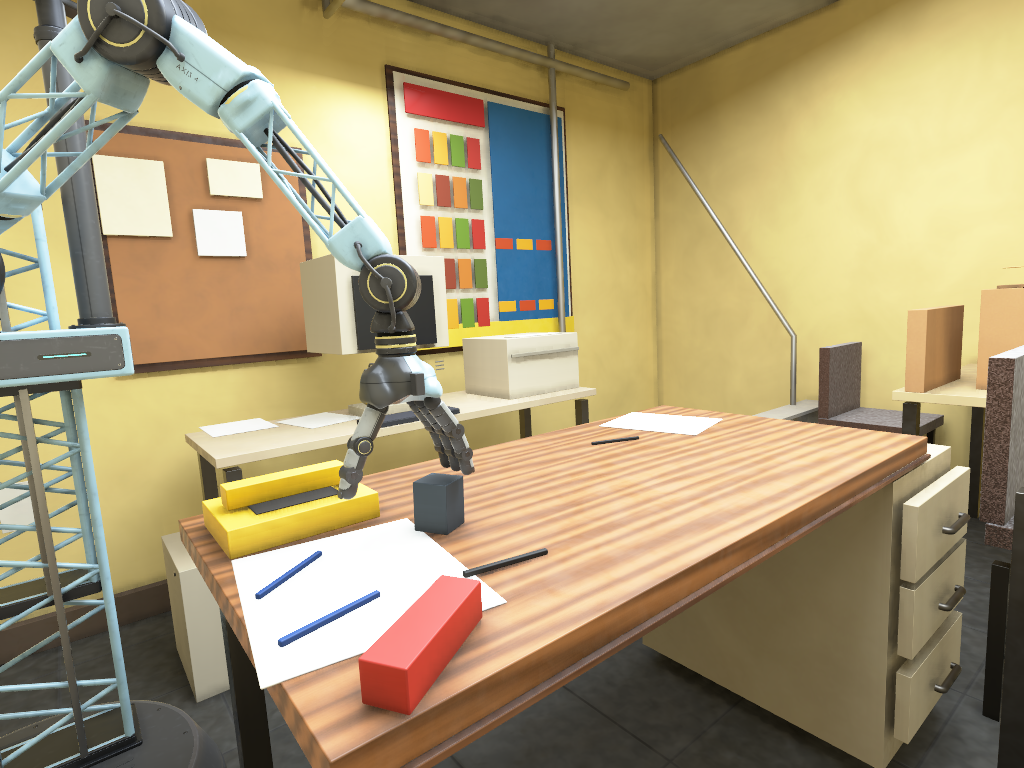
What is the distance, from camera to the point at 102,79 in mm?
739

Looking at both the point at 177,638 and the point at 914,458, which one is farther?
the point at 177,638

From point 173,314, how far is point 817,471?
2.27 m

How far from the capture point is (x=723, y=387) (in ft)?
12.46

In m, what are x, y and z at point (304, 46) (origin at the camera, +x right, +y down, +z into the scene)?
(-0.914, -1.486, 2.488)

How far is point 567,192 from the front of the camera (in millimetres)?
3500

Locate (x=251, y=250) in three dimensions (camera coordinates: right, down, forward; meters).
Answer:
(-1.096, -0.562, 2.378)

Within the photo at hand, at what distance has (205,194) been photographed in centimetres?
225.7

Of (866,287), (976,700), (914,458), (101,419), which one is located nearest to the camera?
(914,458)

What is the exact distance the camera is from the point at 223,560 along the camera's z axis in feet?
2.73

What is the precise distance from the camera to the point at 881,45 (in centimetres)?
286.9

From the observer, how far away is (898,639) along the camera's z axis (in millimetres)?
1231

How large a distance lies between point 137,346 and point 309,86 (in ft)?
4.40

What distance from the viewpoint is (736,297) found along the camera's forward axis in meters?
3.65

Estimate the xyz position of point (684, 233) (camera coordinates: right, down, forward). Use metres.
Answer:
(1.187, -1.035, 3.886)

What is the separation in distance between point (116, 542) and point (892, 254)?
3817 millimetres

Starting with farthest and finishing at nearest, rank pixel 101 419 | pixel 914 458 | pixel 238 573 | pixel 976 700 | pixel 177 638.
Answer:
pixel 101 419, pixel 177 638, pixel 976 700, pixel 914 458, pixel 238 573

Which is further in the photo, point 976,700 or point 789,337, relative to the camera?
point 789,337

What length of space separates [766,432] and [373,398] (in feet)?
3.50

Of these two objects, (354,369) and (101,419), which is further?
(354,369)

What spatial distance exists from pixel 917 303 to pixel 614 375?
1.74 metres

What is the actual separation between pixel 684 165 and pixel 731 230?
58.7cm

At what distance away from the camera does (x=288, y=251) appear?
8.107 ft
